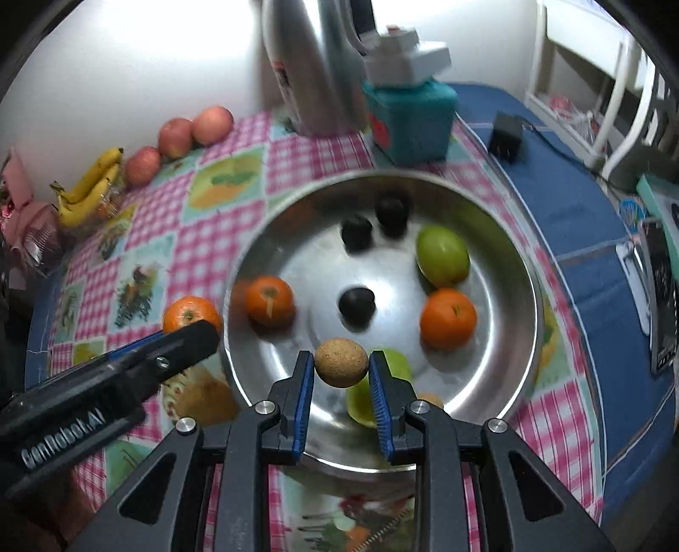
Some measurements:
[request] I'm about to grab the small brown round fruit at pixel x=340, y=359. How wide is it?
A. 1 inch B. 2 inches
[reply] A. 1 inch
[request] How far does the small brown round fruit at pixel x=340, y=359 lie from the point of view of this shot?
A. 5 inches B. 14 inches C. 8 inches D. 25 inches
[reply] A. 5 inches
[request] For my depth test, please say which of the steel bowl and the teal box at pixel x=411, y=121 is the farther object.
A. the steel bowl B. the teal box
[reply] B. the teal box
